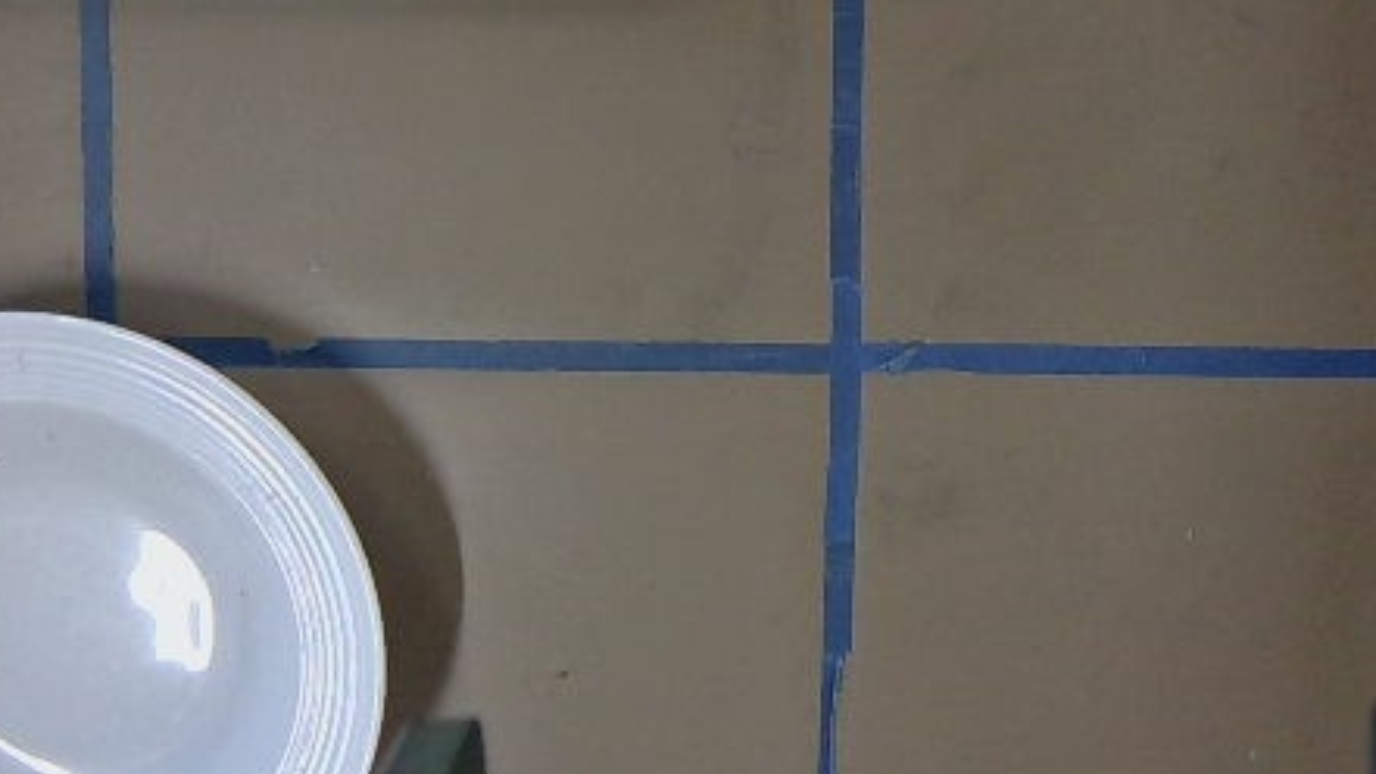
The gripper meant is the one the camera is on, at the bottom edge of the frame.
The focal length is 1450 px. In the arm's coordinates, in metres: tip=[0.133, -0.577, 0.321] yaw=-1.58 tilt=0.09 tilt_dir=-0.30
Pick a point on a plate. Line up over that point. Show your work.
Plate: pixel (95, 619)
Spot straight below the gripper: (827, 367)
Gap right in the picture ≈ -0.245 m
Gap up in the picture ≈ -0.076 m
Picture right, in the arm's axes = (cos(yaw), sin(yaw)) = (cos(-1.58), sin(-1.58)) = (-0.009, -1.000)
Picture up, in the arm's axes = (-sin(yaw), cos(yaw)) = (1.000, -0.009)
Move = gap right * picture right + gap up * picture up = -0.245 * (-0.009, -1.000) + (-0.076) * (1.000, -0.009) = (-0.074, 0.246) m
Target = tip + move = (0.133, -0.577) + (-0.074, 0.246) = (0.059, -0.331) m
Length of the move = sqrt((-0.074)^2 + 0.246^2) = 0.257 m
Lined up before moving (within 0.02 m)? 0.257 >= 0.02, so no
